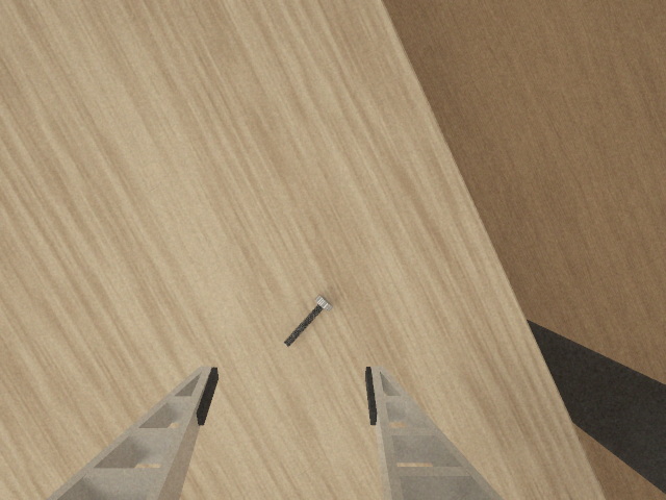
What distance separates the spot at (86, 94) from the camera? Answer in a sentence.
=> It's roughly 31.0 centimeters from the lens.
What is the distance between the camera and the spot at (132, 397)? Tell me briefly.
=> About 33.1 centimeters from the camera.
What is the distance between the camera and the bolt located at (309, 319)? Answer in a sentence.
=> It's 32.7 centimeters away.
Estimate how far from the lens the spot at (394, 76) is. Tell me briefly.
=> Close to 32.5 centimeters.
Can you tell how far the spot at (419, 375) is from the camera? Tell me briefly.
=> About 34.7 centimeters.
